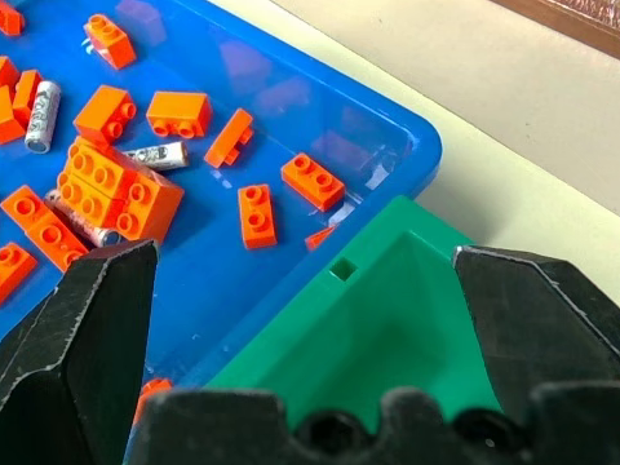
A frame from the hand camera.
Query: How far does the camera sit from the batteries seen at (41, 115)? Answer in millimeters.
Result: The camera is 284 mm from the batteries seen at (41, 115).
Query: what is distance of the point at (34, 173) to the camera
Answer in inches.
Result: Estimated at 10.8 in.
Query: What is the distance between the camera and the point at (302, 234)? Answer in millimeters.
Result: Close to 238 mm.
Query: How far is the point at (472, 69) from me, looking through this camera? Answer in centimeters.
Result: About 29.8 cm.
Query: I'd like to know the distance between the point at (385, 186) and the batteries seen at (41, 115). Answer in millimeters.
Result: Roughly 212 mm in a straight line.
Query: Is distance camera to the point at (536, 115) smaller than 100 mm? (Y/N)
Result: N
